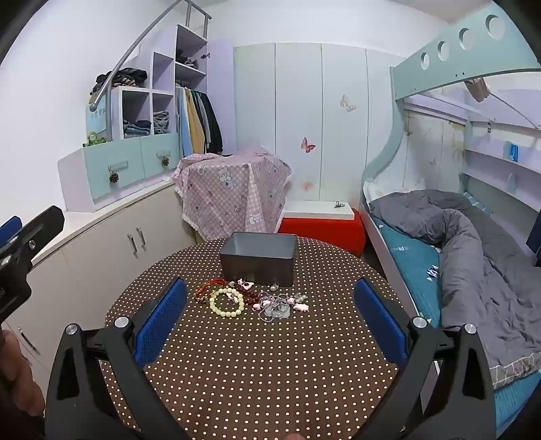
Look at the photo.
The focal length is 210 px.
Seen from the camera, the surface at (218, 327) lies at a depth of 30.1 cm.
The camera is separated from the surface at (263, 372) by 22.4 cm.
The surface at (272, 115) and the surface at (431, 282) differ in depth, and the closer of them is the surface at (431, 282).
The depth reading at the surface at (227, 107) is 156.7 cm.
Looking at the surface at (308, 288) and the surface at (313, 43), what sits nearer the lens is the surface at (308, 288).
